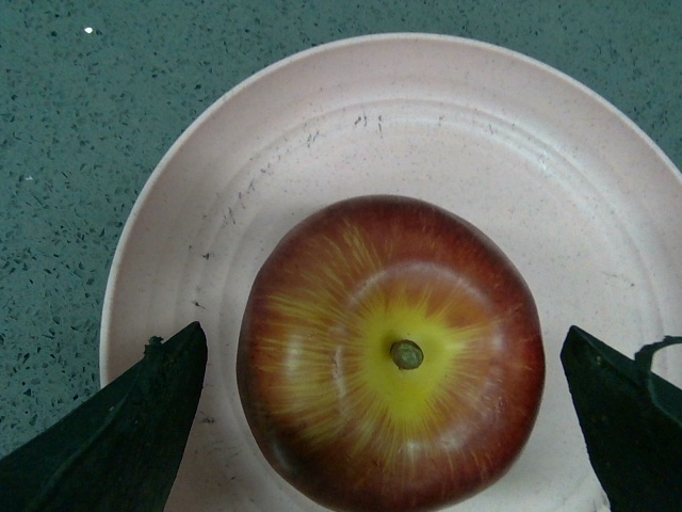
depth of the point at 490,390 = 89 millimeters
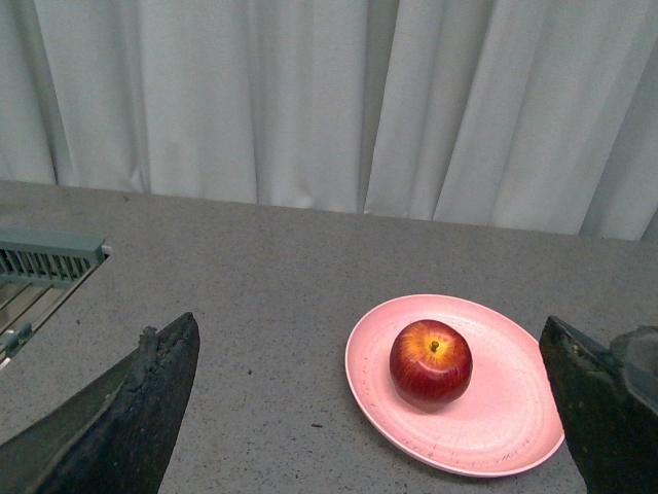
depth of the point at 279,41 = 620 millimeters
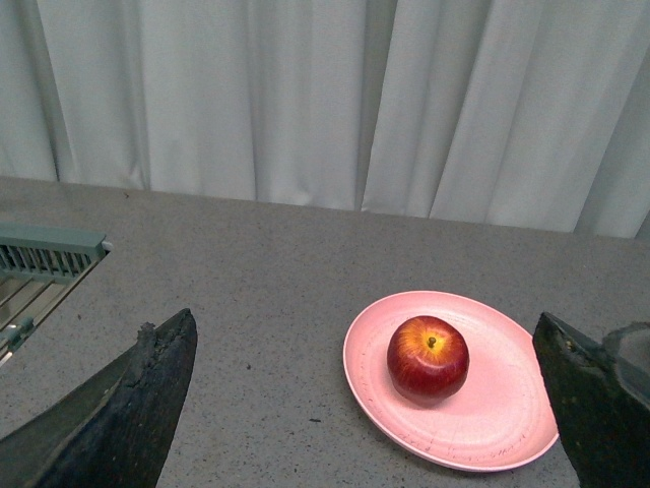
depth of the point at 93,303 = 515 millimeters
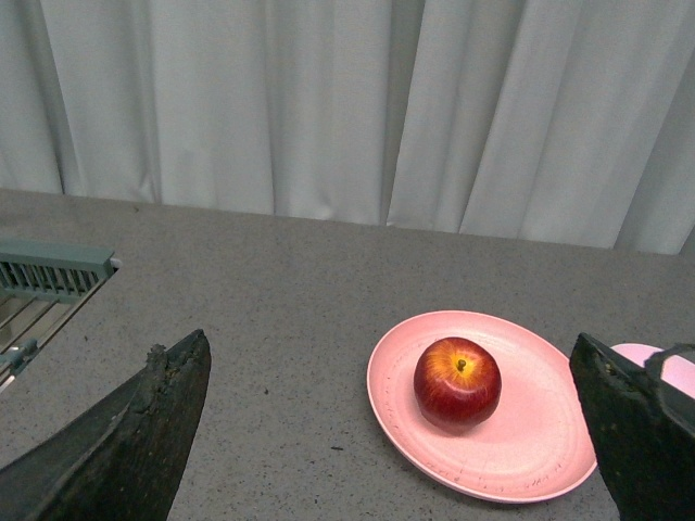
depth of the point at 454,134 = 666 millimeters
